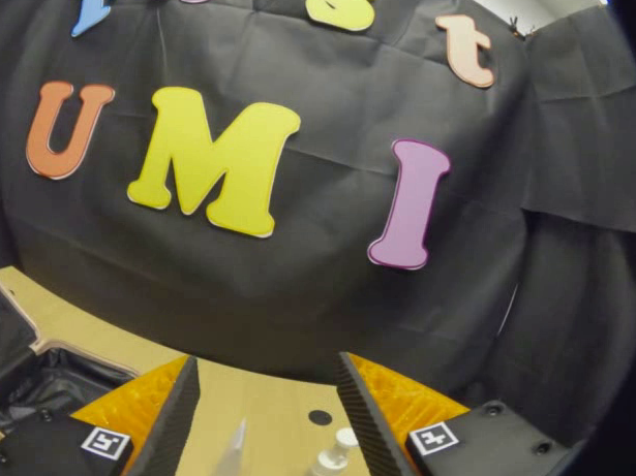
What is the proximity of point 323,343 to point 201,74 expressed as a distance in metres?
0.831

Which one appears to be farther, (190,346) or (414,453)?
(190,346)

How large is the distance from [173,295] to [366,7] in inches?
40.60

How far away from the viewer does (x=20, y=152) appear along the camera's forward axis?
2.388ft

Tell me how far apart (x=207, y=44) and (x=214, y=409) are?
3.246 feet

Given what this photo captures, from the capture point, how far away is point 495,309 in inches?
35.36

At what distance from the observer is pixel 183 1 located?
2.293ft

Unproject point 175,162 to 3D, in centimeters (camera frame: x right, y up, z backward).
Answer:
(-33.4, 20.8, -74.2)

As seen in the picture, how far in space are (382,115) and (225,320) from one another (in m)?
0.678

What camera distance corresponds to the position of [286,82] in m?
0.744

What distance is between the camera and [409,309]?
828 mm

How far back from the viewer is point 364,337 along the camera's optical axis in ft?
2.703

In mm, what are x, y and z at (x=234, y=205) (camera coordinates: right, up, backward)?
(-186, 84, -746)

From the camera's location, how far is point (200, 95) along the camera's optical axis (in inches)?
29.34

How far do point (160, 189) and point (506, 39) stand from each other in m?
1.197

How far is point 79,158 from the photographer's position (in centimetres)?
75.3

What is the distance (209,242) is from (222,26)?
656mm

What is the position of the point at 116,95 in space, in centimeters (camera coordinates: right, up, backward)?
(-53.8, 45.9, -74.4)

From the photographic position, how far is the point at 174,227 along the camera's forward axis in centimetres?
74.9

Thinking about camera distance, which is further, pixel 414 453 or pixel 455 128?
pixel 455 128
